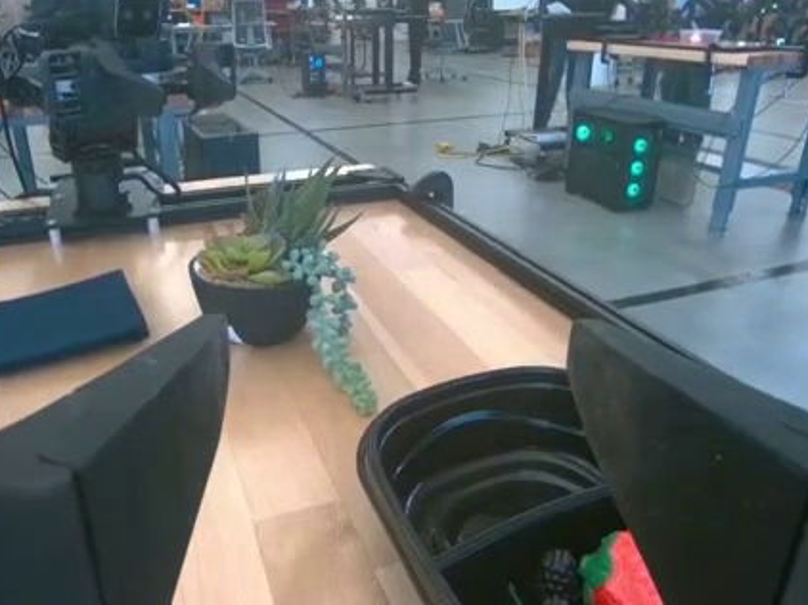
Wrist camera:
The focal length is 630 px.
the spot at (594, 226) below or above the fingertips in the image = above
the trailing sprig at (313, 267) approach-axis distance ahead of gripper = 329 millimeters
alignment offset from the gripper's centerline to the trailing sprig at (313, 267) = left 31 millimeters, down 109 millimeters
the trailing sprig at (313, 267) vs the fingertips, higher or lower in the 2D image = higher
